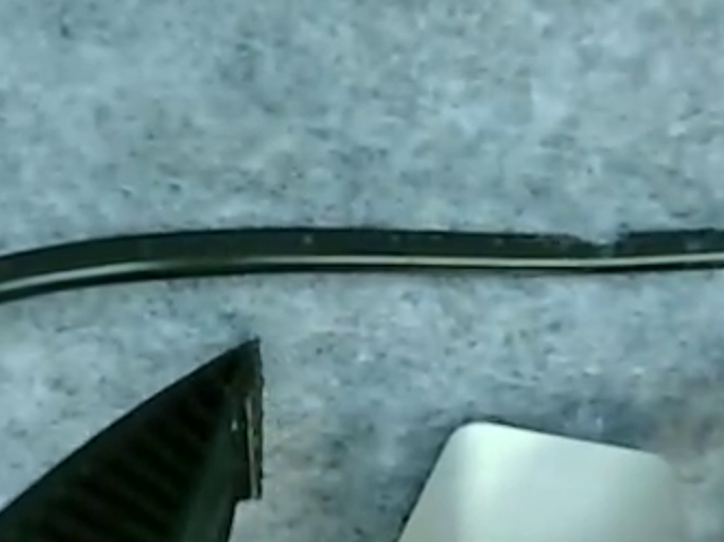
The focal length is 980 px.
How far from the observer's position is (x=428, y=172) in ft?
0.352

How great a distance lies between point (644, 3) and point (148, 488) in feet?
0.229

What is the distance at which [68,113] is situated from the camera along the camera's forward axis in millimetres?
103

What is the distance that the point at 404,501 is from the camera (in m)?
0.137

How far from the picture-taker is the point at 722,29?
0.322 feet

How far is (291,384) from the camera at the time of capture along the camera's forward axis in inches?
4.91

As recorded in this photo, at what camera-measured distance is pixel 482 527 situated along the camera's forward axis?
112mm

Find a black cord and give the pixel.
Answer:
(272, 254)

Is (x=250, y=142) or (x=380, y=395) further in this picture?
(x=380, y=395)

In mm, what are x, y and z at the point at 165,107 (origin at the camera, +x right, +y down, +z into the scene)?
(-21, -17, 103)

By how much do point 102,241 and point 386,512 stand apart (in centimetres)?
5.6

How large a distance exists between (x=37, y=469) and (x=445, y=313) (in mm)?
61

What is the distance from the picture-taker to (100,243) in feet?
0.366

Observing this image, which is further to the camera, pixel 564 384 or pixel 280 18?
pixel 564 384

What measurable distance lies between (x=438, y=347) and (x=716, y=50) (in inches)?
1.82

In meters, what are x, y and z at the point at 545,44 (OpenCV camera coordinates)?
(0.018, -0.023, 0.099)

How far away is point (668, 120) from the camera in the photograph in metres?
0.104

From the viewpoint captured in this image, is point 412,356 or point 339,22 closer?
point 339,22
